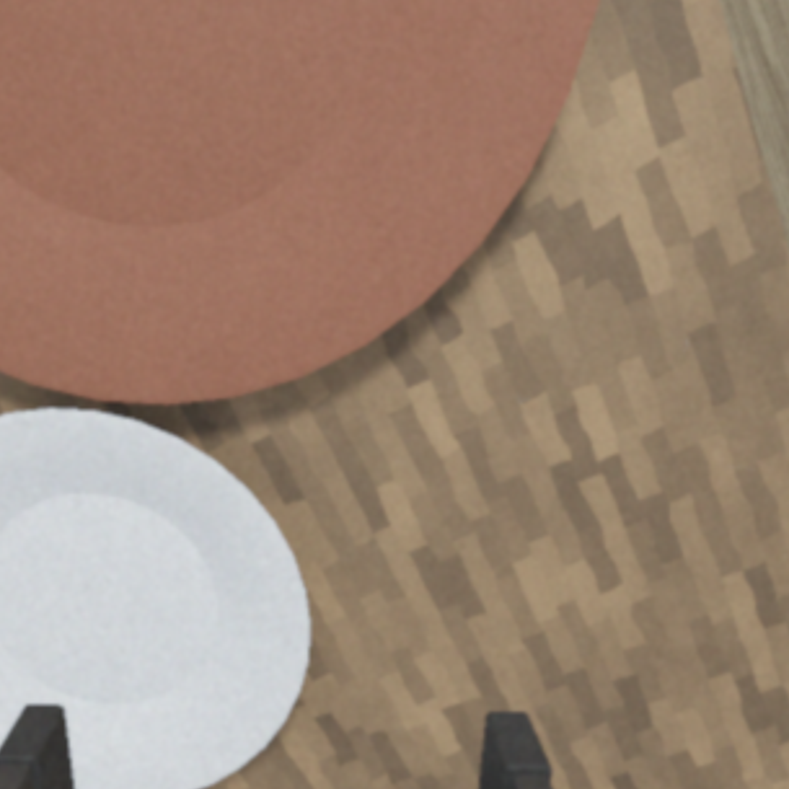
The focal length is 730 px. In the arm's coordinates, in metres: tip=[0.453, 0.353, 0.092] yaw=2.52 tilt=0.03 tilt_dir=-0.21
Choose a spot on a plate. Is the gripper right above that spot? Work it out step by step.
Plate: pixel (89, 601)
Going straight down, the gripper lands at: (305, 495)
Error right in the picture ≈ -0.083 m
Error up in the picture ≈ -0.044 m
Picture right, in the arm's axes = (cos(yaw), sin(yaw)) = (cos(2.52), sin(2.52)) = (-0.813, 0.582)
Picture up, in the arm's axes = (-sin(yaw), cos(yaw)) = (-0.582, -0.813)
Move = error right * picture right + error up * picture up = -0.083 * (-0.813, 0.582) + (-0.044) * (-0.582, -0.813) = (0.093, -0.013) m
Target = tip + move = (0.453, 0.353) + (0.093, -0.013) = (0.546, 0.340) m
Length of the move = sqrt(0.093^2 + (-0.013)^2) = 0.094 m
Lined up (within 0.02 m)? 0.094 >= 0.02, so no
